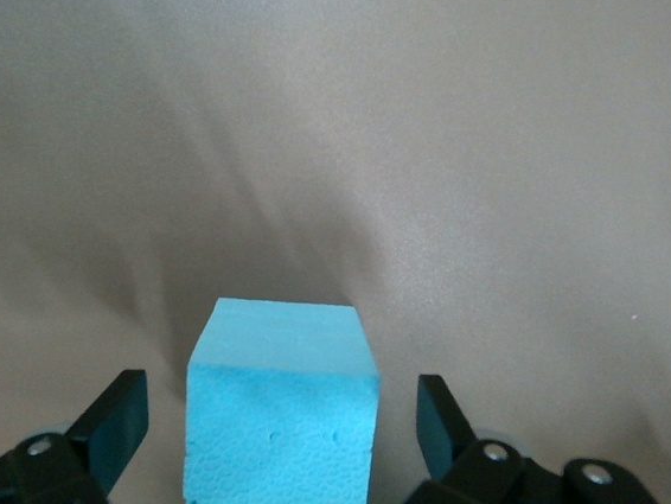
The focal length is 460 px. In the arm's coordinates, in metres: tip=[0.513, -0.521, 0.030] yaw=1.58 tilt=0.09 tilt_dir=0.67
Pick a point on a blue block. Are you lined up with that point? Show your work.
Blue block: at (282, 378)
Spot straight below the gripper: (283, 398)
Offset right in the image ≈ 0.000 m
Offset up in the image ≈ 0.024 m
Image right, in the arm's axes = (cos(yaw), sin(yaw)) = (cos(1.58), sin(1.58)) = (-0.009, 1.000)
Image up, in the arm's axes = (-sin(yaw), cos(yaw)) = (-1.000, -0.009)
Move = offset right · image right + offset up · image up = 0.000 · (-0.009, 1.000) + 0.024 · (-1.000, -0.009) = (-0.024, 0.000) m
New position = tip + move = (0.513, -0.521) + (-0.024, 0.000) = (0.489, -0.521) m
Distance to move = √((-0.024)² + 0.000²) = 0.024 m
Lined up (within 0.02 m)? 0.024 ≥ 0.02, so no
